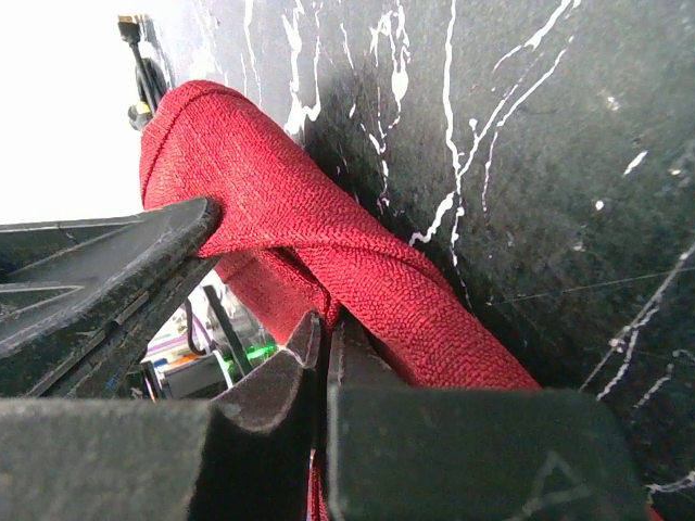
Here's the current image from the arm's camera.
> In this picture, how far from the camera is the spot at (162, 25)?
31.0 cm
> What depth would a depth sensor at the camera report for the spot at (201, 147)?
13.9 cm
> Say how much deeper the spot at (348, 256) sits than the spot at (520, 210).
2.9 cm
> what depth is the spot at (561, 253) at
8.0 cm
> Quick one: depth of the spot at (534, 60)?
7.4 cm
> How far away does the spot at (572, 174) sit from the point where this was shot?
7.3 cm
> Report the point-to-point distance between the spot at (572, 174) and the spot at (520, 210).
1.3 cm
